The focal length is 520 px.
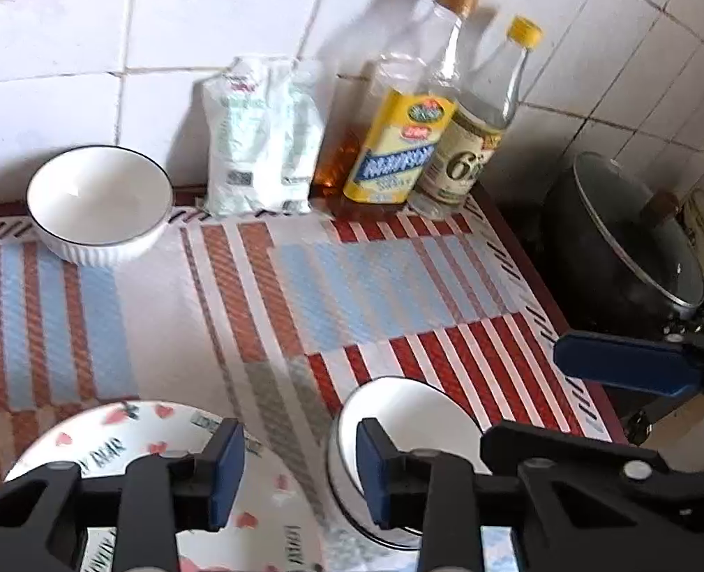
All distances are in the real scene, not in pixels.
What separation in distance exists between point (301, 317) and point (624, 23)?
0.532m

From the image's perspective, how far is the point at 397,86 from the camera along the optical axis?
42.8cm

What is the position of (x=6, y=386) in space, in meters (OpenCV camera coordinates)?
(-0.247, 0.071, 0.310)

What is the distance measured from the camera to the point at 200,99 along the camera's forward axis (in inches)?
16.58

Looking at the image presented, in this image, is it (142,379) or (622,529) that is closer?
(622,529)

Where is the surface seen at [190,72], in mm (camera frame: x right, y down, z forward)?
(-131, -181, 394)

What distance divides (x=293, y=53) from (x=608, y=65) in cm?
43.4

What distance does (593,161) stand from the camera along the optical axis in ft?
2.117

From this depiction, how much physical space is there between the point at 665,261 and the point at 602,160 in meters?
0.188

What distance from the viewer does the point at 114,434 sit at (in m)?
0.292

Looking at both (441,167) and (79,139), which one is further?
(441,167)

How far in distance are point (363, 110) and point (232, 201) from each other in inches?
5.95

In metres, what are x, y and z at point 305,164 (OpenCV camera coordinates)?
(-0.041, -0.114, 0.475)

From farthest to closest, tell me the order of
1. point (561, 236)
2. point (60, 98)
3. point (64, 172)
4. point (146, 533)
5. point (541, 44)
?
1. point (561, 236)
2. point (541, 44)
3. point (64, 172)
4. point (60, 98)
5. point (146, 533)

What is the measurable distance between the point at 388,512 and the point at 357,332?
358mm

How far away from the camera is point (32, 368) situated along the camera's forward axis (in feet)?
1.072

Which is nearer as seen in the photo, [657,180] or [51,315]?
[51,315]

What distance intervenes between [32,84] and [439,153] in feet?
1.305

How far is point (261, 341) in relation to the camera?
418mm

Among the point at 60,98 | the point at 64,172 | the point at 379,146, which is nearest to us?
the point at 60,98

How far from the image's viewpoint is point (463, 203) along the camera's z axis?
23.36 inches

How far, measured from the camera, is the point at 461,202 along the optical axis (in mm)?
586

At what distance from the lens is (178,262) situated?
43.2 centimetres
